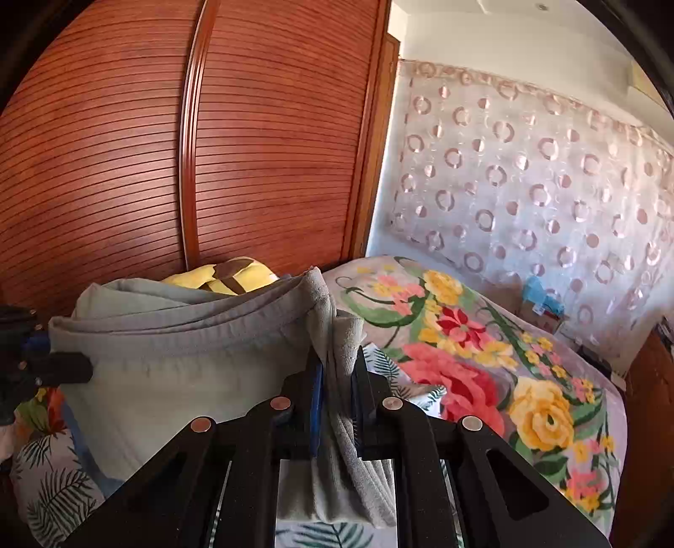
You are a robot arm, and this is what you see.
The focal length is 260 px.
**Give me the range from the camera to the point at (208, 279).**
It's about 56.5 centimeters away.

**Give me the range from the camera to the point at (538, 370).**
It's about 72.1 centimeters away.

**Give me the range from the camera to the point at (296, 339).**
It's about 14.1 centimeters away.

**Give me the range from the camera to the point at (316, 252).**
It's about 108.7 centimeters away.

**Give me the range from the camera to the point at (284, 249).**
It's about 95.4 centimeters away.

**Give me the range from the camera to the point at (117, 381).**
It's about 13.5 centimeters away.

